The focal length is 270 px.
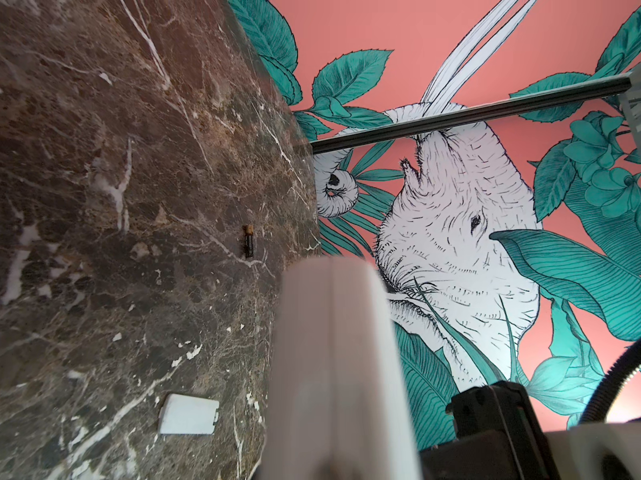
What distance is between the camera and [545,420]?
2.248ft

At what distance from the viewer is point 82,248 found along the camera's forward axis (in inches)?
7.12

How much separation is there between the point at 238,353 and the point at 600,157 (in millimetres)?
1047

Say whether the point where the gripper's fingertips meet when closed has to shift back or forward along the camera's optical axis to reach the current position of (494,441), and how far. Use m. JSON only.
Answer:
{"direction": "back", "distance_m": 0.032}

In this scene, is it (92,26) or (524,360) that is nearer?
(92,26)

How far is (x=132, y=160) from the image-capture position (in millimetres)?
223

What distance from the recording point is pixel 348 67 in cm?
62.1

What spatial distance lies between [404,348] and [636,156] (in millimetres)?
832

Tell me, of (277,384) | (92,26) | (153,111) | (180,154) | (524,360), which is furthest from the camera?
(524,360)

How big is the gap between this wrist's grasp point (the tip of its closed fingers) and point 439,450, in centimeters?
8.5

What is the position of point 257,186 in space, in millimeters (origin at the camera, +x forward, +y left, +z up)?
(441, 99, 81)

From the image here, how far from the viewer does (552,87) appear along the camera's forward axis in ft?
2.424

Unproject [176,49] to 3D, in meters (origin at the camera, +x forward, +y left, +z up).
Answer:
(0.288, 0.150, 0.188)

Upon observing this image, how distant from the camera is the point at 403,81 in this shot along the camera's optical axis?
2.225 ft

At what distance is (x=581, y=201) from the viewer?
716 millimetres

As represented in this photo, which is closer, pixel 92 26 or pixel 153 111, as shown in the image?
pixel 92 26

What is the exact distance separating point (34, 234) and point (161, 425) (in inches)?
5.97

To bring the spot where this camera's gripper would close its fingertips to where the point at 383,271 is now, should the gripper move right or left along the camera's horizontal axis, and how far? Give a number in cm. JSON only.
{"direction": "right", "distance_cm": 19.2}

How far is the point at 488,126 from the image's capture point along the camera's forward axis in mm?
812

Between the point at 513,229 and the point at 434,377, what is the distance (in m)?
0.464

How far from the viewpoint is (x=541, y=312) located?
0.711 m

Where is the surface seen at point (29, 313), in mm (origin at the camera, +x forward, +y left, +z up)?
(153, 152, -36)

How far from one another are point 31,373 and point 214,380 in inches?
6.21

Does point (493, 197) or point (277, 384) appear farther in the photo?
point (493, 197)

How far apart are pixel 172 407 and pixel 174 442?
0.089 feet

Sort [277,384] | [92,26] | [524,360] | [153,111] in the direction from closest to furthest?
[277,384], [92,26], [153,111], [524,360]

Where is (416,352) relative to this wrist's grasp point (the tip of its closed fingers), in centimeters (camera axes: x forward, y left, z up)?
(68.8, -27.8, -26.0)
